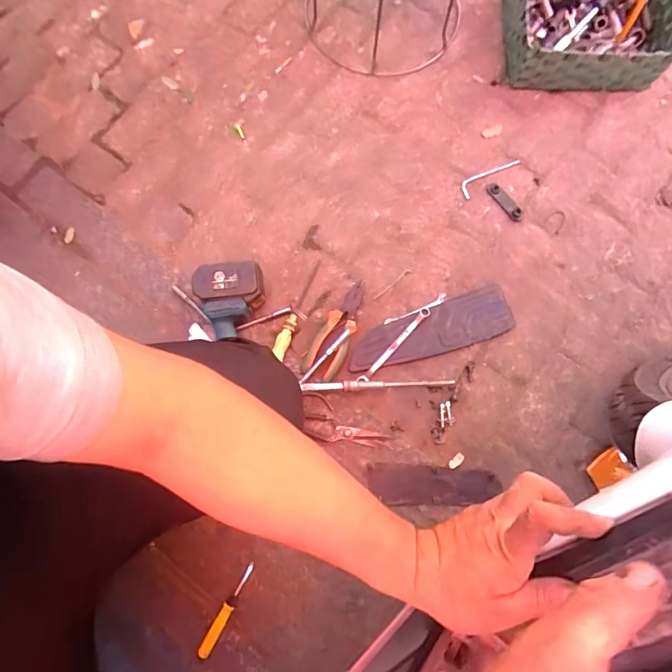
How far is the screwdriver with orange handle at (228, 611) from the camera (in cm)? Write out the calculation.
Opposite edges: (251, 562), (199, 659)
Actual size ≈ 17.9 cm
Apparent size = √((251 - 199)² + (659 - 562)²) = 110 px
Focal length ≈ 420 px
Distance = focal length · actual size / apparent size = 420 · 17.9 / 110 = 68.3 cm
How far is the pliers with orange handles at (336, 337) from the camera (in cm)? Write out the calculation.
Opposite edges: (356, 282), (306, 381)
Actual size ≈ 20.7 cm
Apparent size = √((356 - 306)² + (381 - 282)²) = 111 px
Distance = focal length · actual size / apparent size = 420 · 20.7 / 111 = 78.3 cm
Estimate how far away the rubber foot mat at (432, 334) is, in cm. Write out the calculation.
Opposite edges: (349, 361), (510, 308)
Actual size ≈ 32.1 cm
Apparent size = √((510 - 349)² + (361 - 308)²) = 169 px
Distance = focal length · actual size / apparent size = 420 · 32.1 / 169 = 79.8 cm
